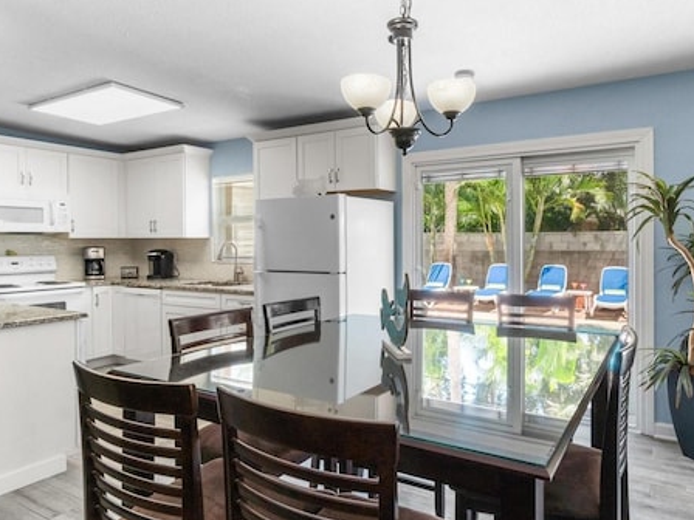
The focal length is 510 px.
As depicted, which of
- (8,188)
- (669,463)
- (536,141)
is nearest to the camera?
(669,463)

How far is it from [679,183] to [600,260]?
711mm

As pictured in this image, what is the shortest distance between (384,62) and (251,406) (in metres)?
2.52

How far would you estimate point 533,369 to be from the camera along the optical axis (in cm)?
186

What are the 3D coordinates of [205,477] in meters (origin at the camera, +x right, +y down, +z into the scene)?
(-0.41, 0.63, 1.58)

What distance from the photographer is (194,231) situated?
5442 mm

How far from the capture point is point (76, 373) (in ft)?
4.41

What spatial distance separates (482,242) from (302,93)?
1.75 meters

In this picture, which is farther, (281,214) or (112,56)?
(281,214)

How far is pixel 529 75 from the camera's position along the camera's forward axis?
3.14 metres

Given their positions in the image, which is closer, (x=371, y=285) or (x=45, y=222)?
(x=371, y=285)

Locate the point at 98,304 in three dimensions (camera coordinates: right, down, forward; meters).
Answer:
(-2.45, 0.43, 5.42)

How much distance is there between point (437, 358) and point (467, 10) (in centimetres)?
160

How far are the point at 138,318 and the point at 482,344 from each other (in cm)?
404

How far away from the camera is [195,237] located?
5467 millimetres

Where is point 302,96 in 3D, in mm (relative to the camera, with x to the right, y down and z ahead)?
(-318, -1221, 3801)

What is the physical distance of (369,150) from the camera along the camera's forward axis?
13.0ft

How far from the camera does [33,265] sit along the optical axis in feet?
17.7

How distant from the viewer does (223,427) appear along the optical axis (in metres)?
1.10

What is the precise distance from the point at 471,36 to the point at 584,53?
72 cm

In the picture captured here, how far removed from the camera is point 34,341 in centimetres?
293

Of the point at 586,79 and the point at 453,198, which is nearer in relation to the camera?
the point at 586,79

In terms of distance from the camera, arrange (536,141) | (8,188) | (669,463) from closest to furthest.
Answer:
(669,463)
(536,141)
(8,188)
